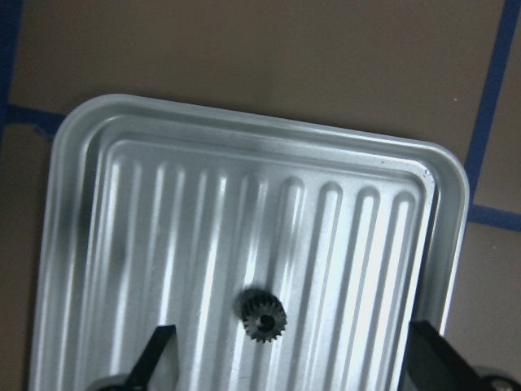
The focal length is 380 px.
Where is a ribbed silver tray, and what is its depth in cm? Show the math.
Pixel: (269, 131)
Edges: (42, 239), (452, 278)
Apparent size = √((452 − 42)² + (278 − 239)²) = 412 px
Real size ≈ 20.4 cm
Distance from the camera = focal length × real size / apparent size = 380 × 20.4 / 412 = 18.8 cm
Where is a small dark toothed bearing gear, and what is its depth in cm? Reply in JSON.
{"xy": [262, 314], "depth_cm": 18.5}
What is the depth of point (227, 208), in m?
0.188
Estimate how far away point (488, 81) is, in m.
0.202
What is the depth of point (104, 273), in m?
0.183
